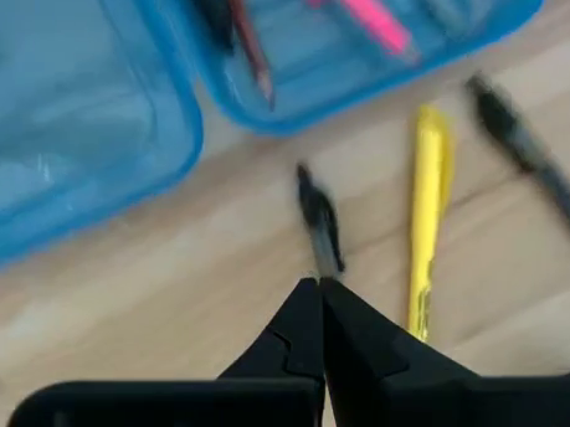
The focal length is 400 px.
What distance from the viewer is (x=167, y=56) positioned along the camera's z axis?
0.579 ft

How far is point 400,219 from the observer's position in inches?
7.74

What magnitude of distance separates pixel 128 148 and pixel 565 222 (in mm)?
215

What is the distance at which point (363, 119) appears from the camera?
191 mm

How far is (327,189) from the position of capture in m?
0.193

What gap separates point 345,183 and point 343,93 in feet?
0.135

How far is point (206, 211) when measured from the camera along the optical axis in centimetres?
19.0

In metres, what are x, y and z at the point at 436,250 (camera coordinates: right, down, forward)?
(0.075, 0.018, 0.199)

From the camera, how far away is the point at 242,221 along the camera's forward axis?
0.629ft

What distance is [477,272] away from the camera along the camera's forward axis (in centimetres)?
20.2

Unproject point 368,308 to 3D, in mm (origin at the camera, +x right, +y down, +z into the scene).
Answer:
(18, 20, 85)

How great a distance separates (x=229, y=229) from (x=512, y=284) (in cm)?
14.5

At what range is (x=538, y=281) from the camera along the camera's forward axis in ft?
0.671

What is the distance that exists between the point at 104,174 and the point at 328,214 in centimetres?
10.5

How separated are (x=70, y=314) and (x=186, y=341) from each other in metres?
0.058

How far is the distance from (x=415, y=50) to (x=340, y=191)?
73 millimetres

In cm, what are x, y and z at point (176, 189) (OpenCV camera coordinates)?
(-5.1, -1.1, 18.8)

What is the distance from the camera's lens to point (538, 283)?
0.671ft
